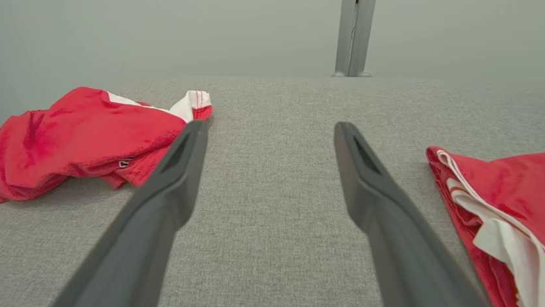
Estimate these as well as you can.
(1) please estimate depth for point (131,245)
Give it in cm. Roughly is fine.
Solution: 7 cm.
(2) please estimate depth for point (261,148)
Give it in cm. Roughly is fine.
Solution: 32 cm.
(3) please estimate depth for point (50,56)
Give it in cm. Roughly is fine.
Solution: 75 cm.
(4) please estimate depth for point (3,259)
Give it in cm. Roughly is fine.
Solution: 23 cm.
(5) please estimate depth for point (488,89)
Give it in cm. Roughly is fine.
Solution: 43 cm.
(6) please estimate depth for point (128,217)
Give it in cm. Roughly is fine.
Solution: 7 cm.
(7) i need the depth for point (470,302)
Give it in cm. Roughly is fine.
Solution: 6 cm.
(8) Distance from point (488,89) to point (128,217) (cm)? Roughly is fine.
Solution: 50 cm.
